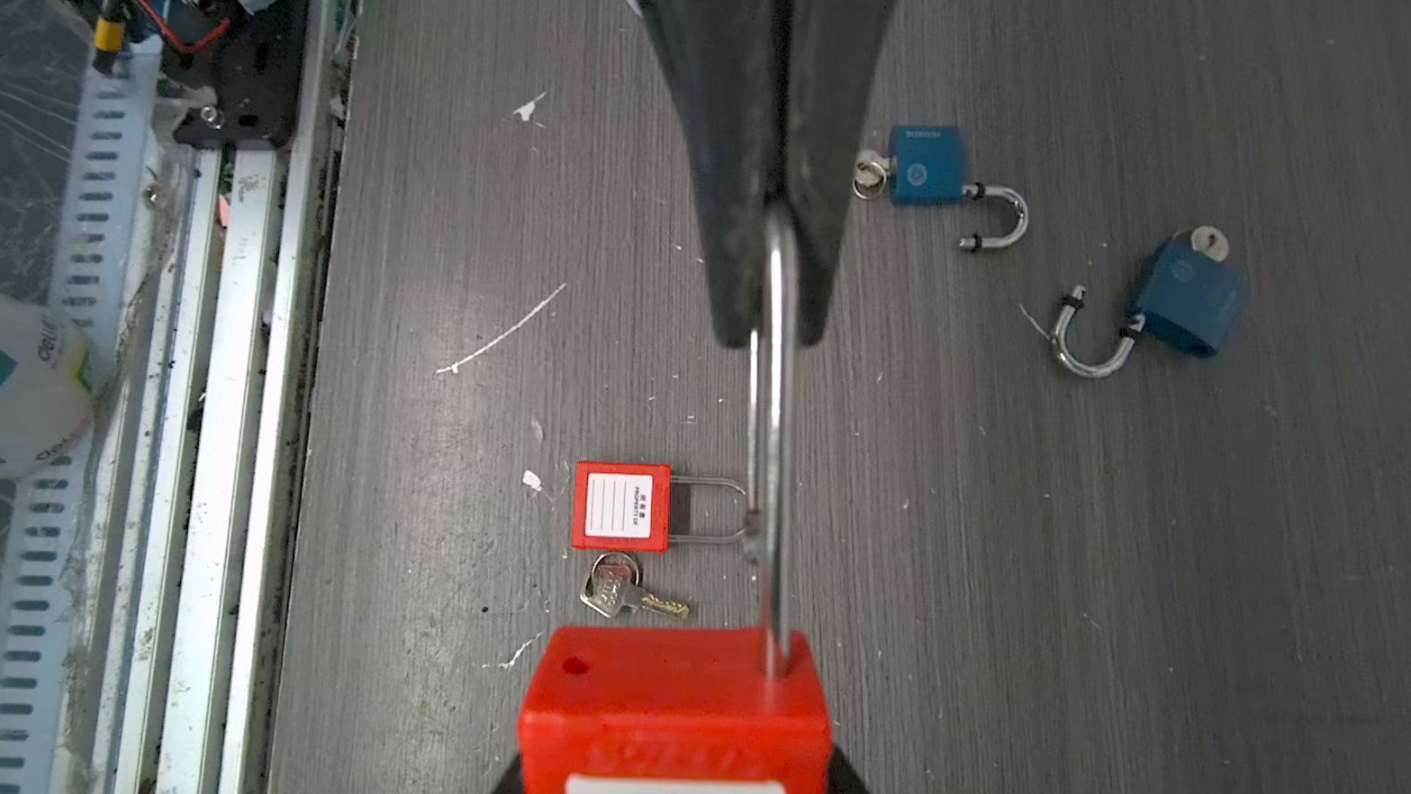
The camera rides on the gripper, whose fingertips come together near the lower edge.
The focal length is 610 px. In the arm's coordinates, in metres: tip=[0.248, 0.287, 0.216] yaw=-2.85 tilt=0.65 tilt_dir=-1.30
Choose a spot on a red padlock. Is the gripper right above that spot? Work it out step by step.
Red padlock: at (676, 723)
Spot straight below the gripper: (676, 770)
Offset right in the picture ≈ 0.000 m
Offset up in the picture ≈ 0.013 m
Picture right, in the arm's axes = (cos(yaw), sin(yaw)) = (cos(-2.85), sin(-2.85)) = (-0.958, -0.287)
Picture up, in the arm's axes = (-sin(yaw), cos(yaw)) = (0.287, -0.958)
Move = offset right * picture right + offset up * picture up = 0.000 * (-0.958, -0.287) + 0.013 * (0.287, -0.958) = (0.004, -0.012) m
New position = tip + move = (0.248, 0.287) + (0.004, -0.012) = (0.252, 0.275) m
Length of the move = sqrt(0.004^2 + (-0.012)^2) = 0.013 m
Lined up (within 0.02 m)? 0.013 < 0.02, so yes
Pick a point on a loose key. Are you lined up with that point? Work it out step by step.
Loose key: at (627, 597)
Spot straight below the gripper: (676, 770)
Offset right in the picture ≈ -0.022 m
Offset up in the picture ≈ 0.010 m
Picture right, in the arm's axes = (cos(yaw), sin(yaw)) = (cos(-2.85), sin(-2.85)) = (-0.958, -0.287)
Picture up, in the arm's axes = (-sin(yaw), cos(yaw)) = (0.287, -0.958)
Move = offset right * picture right + offset up * picture up = -0.022 * (-0.958, -0.287) + 0.010 * (0.287, -0.958) = (0.024, -0.003) m
New position = tip + move = (0.248, 0.287) + (0.024, -0.003) = (0.272, 0.284) m
Length of the move = sqrt(0.024^2 + (-0.003)^2) = 0.024 m
Lined up (within 0.02 m)? 0.024 >= 0.02, so no
